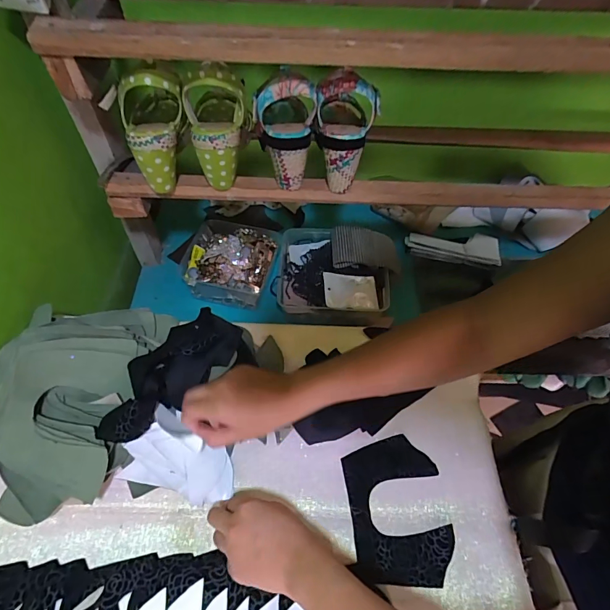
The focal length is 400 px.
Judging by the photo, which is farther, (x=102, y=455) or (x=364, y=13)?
(x=364, y=13)

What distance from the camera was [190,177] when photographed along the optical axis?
1.946 ft

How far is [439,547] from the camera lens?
1.409 ft

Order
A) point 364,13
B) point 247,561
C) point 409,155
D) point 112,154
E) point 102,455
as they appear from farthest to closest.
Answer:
point 409,155 → point 112,154 → point 364,13 → point 102,455 → point 247,561

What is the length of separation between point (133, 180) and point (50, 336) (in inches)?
10.01

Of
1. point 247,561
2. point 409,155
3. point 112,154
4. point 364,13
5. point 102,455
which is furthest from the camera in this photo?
point 409,155

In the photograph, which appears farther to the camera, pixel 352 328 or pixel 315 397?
pixel 352 328

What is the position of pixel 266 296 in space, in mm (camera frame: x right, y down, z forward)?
(-76, -17, 778)

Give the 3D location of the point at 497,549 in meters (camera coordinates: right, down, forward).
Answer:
(0.212, 0.269, 0.432)

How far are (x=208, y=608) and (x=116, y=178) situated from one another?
0.554 meters

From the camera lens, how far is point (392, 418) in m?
0.513

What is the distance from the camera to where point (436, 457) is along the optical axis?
0.487m

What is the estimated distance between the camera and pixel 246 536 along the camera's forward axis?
0.361m

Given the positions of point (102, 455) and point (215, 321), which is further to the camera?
point (215, 321)

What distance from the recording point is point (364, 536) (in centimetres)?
43.1

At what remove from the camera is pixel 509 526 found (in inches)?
17.46

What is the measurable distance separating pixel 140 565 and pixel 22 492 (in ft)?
0.484

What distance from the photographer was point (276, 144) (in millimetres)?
503

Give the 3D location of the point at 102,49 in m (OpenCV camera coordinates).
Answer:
(-0.218, -0.274, 0.428)

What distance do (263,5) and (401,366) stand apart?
1.669 ft

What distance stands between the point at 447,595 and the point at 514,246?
28.56 inches

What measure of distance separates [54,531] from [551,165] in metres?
1.154

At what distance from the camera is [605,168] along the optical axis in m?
0.961
